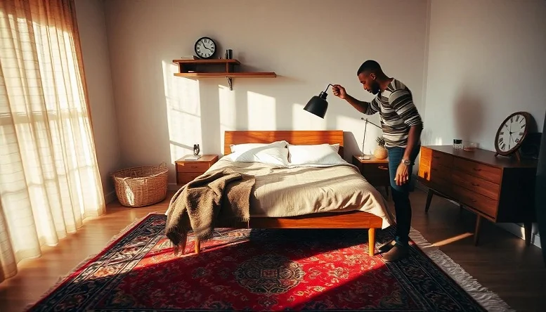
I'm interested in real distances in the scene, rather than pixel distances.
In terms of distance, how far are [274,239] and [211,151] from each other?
1808 millimetres

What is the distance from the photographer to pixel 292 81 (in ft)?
12.7

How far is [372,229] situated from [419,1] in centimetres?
295

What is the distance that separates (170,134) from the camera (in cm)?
405

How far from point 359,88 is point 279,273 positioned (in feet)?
8.53

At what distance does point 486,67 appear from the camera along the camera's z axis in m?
2.89

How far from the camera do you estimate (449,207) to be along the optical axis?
3.39 metres

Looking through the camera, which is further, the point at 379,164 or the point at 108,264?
the point at 379,164

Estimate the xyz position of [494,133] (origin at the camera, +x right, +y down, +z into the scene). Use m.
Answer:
(2.00, -0.21, 2.80)

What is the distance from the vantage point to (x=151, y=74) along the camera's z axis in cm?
392

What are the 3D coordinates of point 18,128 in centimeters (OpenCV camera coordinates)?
(-191, -21, 233)

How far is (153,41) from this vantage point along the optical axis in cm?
385

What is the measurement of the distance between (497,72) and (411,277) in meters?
2.01

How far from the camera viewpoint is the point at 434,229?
9.29ft

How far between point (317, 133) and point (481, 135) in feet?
5.68

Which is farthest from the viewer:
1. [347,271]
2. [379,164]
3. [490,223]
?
[379,164]

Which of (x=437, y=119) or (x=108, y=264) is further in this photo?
(x=437, y=119)

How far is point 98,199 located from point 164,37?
2072mm

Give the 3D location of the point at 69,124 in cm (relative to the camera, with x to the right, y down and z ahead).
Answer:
(-193, -30, 295)

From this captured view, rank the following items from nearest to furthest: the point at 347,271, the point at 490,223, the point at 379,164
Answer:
1. the point at 347,271
2. the point at 490,223
3. the point at 379,164

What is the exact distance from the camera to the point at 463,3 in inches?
126

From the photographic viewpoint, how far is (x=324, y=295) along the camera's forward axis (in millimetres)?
1873
